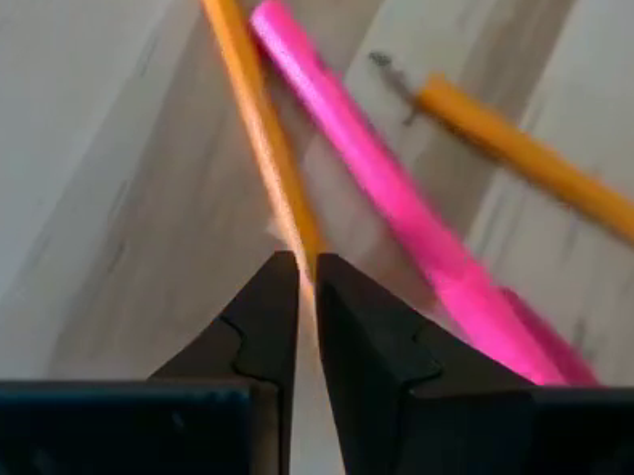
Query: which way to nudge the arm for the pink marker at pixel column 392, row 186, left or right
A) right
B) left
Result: A
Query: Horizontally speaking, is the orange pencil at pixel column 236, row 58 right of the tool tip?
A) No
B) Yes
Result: A
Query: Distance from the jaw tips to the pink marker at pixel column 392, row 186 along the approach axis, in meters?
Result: 0.014 m.
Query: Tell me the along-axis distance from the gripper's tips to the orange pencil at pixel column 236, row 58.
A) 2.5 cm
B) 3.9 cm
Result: A
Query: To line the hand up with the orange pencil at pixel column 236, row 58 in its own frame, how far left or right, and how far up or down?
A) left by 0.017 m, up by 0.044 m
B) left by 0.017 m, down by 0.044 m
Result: A
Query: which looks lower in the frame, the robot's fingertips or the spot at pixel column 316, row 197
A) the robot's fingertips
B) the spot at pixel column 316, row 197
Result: A
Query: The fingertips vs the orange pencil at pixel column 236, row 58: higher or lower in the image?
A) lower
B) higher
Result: A
